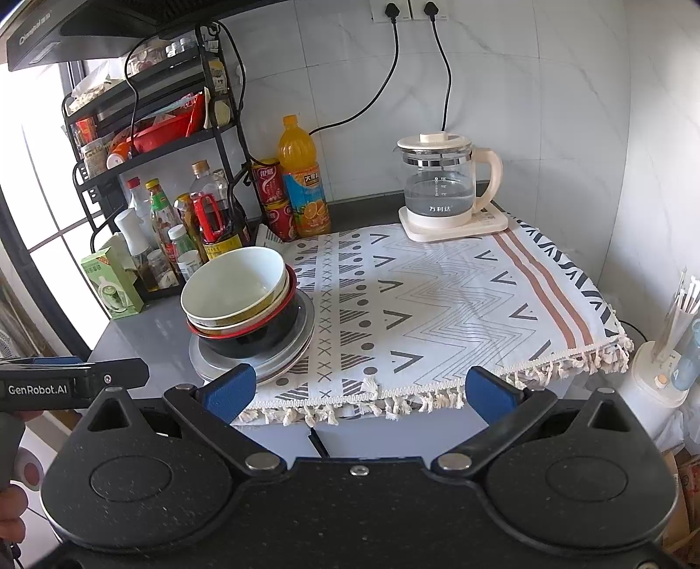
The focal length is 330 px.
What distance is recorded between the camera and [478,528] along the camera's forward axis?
1.52 inches

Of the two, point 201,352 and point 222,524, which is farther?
point 201,352

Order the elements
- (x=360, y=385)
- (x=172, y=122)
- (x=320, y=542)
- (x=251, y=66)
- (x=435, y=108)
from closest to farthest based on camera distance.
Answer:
(x=320, y=542)
(x=360, y=385)
(x=172, y=122)
(x=251, y=66)
(x=435, y=108)

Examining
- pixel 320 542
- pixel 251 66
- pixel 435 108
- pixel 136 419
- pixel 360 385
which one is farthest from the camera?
pixel 435 108

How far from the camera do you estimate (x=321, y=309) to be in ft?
1.740

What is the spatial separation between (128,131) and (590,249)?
141.2 centimetres

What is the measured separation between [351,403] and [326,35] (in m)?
0.709

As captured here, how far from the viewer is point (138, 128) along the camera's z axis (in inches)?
18.72

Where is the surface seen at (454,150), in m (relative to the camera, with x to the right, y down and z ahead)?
(0.176, -0.256, 0.547)

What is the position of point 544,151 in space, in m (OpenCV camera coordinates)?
(0.512, -0.379, 0.740)

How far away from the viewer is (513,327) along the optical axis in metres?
0.437

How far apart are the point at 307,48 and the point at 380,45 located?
15.9cm

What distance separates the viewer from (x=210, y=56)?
1.583ft

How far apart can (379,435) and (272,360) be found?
22.6 centimetres

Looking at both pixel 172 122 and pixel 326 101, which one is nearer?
pixel 172 122

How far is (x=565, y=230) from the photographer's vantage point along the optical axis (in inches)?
35.52

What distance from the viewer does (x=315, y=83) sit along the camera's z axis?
61.1cm

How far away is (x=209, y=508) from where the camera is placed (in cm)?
4.0

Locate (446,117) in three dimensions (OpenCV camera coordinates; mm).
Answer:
(208, -409, 682)

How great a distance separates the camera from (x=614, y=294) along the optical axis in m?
0.962

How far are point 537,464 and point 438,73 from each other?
30.93 inches

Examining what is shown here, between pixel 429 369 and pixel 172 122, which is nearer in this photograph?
pixel 429 369

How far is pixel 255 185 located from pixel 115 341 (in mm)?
480
